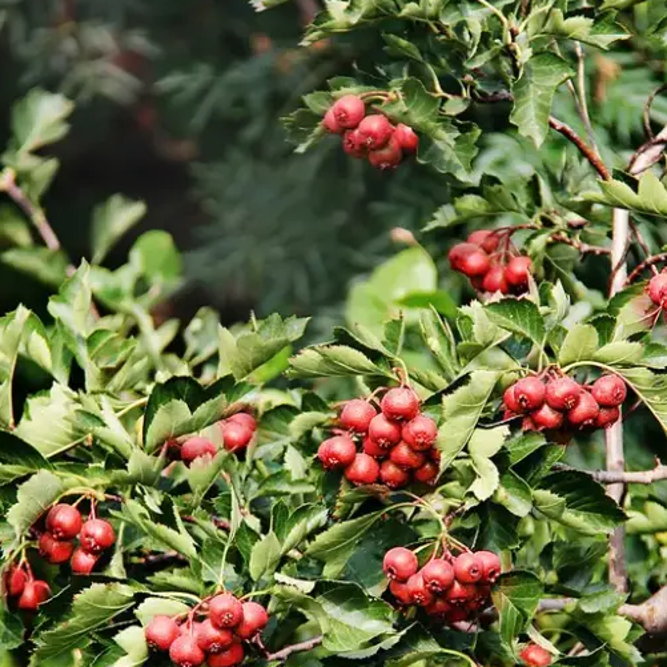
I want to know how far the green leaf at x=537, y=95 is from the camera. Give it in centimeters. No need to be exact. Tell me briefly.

145cm.

